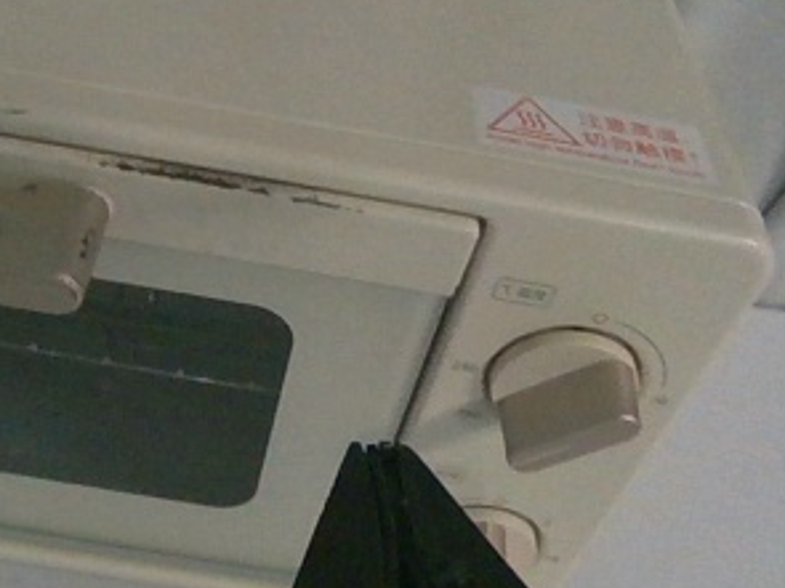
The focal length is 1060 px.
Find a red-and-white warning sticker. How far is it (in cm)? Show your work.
Position in the image: (530, 123)
Edge pixels: (476, 112), (709, 155)
Size in the image = sqrt((709 - 476)^2 + (155 - 112)^2) = 237 px
Physical size: about 5.5 cm
Distance from the camera = focal length * physical size / size in the image = 1060 * 5.5 / 237 = 24.6 cm
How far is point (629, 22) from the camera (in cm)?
28.5
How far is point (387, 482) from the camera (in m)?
0.090
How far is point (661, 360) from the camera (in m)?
0.245
